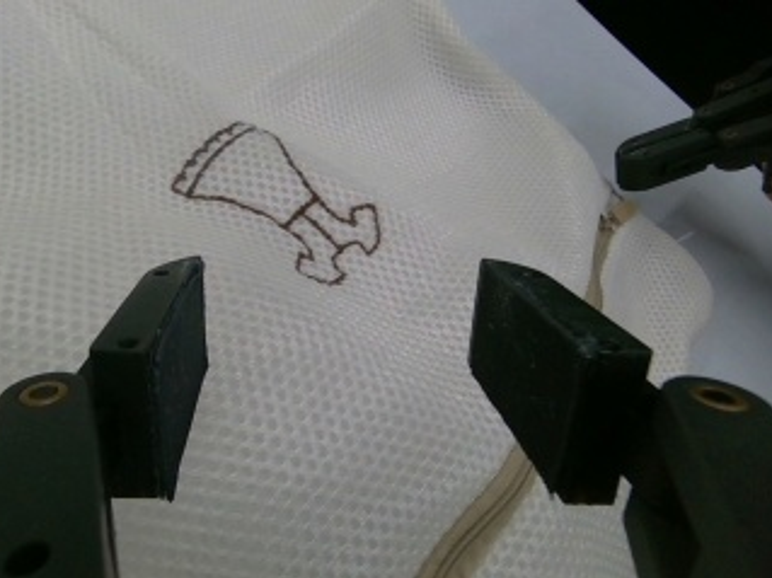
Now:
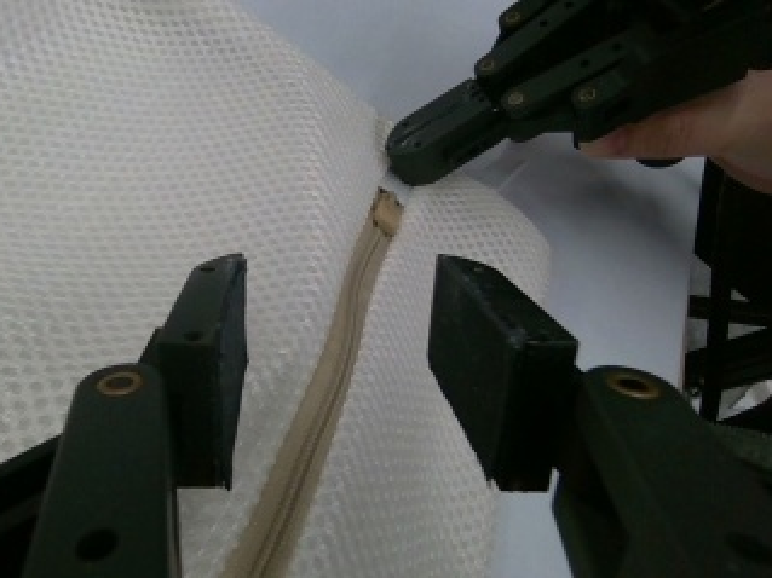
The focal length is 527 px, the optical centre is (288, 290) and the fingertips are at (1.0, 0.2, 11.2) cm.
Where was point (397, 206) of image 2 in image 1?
[610, 230]
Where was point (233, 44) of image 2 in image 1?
[515, 111]
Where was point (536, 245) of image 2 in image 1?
[701, 292]
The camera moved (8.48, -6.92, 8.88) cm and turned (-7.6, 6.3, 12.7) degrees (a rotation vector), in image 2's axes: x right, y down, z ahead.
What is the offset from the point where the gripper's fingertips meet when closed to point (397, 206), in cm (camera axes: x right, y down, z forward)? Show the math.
Same point in image 1: (610, 230)
Lens distortion: small
Corrected for the turn = (610, 230) rotated by (7.6, -6.3, -12.7) degrees = (517, 102)
Disparity in x = 517 - 397 = 120 px
Pixels from centre = 517 - 288 = 229 px
Depth = (focal length × move right - pixels from centre × move ahead) / disparity = (527 × 8.48 - 229 × 8.88) / 120 = (4468.96 - 2033.52) / 120 = 2435.44 / 120 = 20.3 cm
Right of the camera = (x - centre x) × depth / focal length = (397 - 288) × 20.3 / 527 = 4.2 cm
Down from the camera = (y - centre y) × depth / focal length = (206 - 290) × 20.3 / 527 = -3.2 cm
Offset = (right, down, depth) - fingertips = (4.2, -3.2, 20.3) - (1.0, 0.2, 11.2) = (3.2, -3.4, 9.1) cm
Between the fingers? no
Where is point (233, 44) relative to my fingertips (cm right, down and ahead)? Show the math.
Same point in image 1: (515, 111)
Lens distortion: small
Corrected for the turn = (515, 111) rotated by (7.6, -6.3, -12.7) degrees = (408, -4)
Disparity in x = 408 - 233 = 175 px
Pixels from centre = 408 - 288 = 120 px
Depth = (focal length × move right - pixels from centre × move ahead) / disparity = (527 × 8.48 - 120 × 8.88) / 175 = (4468.96 - 1065.6) / 175 = 3403.36 / 175 = 19.4 cm
Right of the camera = (x - centre x) × depth / focal length = (233 - 288) × 19.4 / 527 = -2.0 cm
Down from the camera = (y - centre y) × depth / focal length = (44 - 290) × 19.4 / 527 = -9.1 cm
Offset = (right, down, depth) - fingertips = (-2.0, -9.1, 19.4) - (1.0, 0.2, 11.2) = (-3.0, -9.3, 8.2) cm
Between the fingers? no
